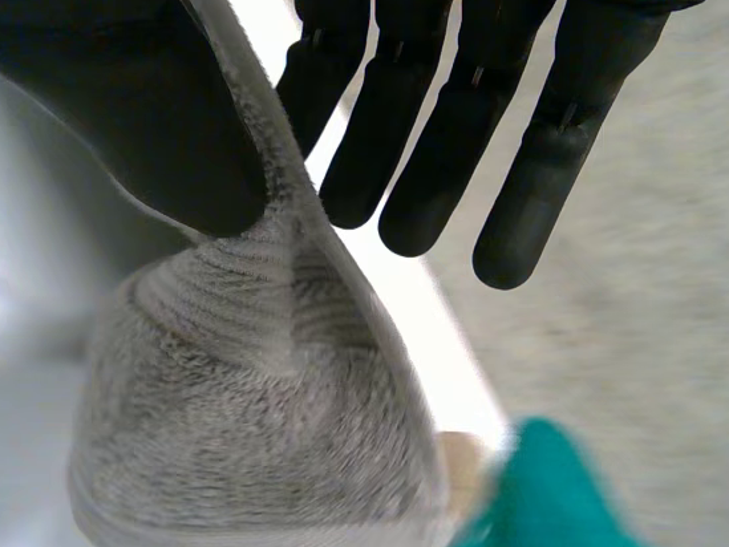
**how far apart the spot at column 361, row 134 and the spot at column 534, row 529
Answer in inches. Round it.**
Close to 9 in.

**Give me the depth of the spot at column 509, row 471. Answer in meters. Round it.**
It's 0.31 m away.

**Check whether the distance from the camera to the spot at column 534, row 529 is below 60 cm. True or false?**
true

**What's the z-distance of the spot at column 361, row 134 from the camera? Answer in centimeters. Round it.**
Approximately 13 cm.

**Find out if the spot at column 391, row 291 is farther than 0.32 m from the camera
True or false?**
true

